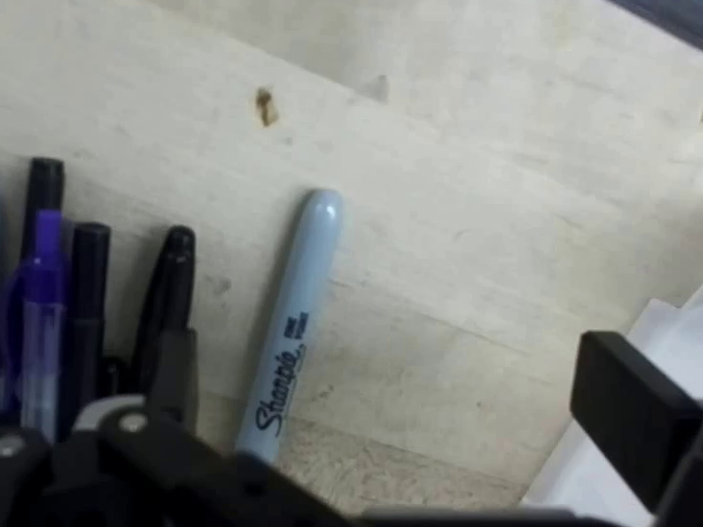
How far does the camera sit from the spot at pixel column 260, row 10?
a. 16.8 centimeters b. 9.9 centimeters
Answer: a
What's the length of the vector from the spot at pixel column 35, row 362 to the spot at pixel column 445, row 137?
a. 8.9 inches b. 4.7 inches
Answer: b
